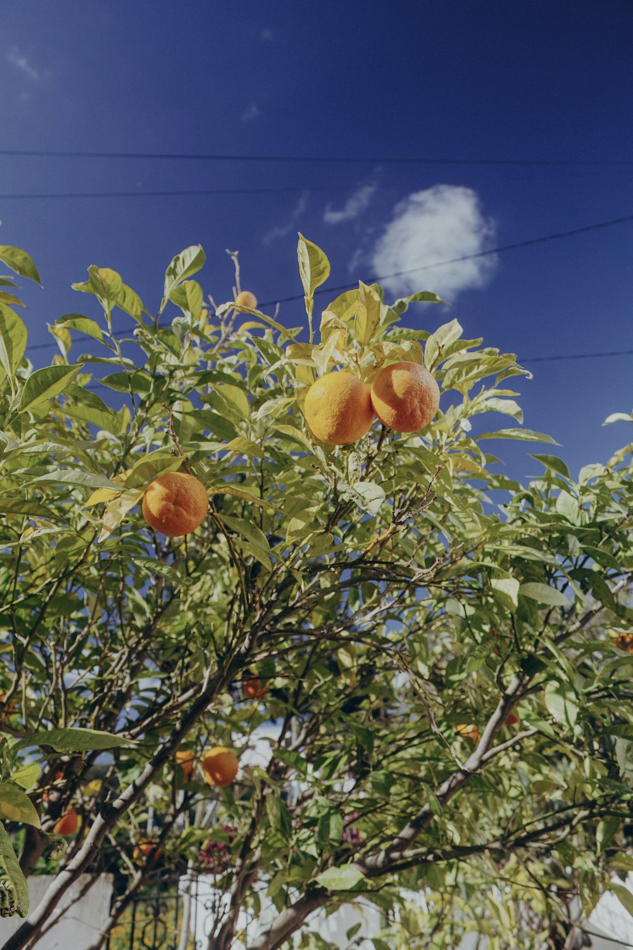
real length of the green leaf at x=74, y=740 (cm): 10.8
object width the ripe orange at x=338, y=408 (cm): 7.4
the orange fruit at x=405, y=396 physical width (cm): 7.2
sensor-to-orange fruit at x=405, y=396 distance (cm): 71.9
